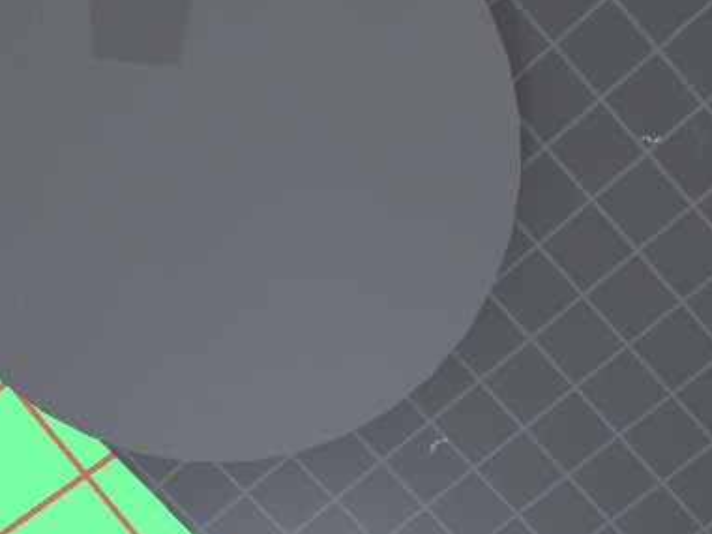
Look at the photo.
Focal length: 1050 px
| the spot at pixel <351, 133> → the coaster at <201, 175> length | 0.022 m |
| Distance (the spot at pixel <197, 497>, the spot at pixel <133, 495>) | 0.012 m |
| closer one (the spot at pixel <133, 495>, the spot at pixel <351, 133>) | the spot at pixel <351, 133> |
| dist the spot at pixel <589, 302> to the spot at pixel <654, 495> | 0.031 m |
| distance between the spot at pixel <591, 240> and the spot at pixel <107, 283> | 0.069 m |
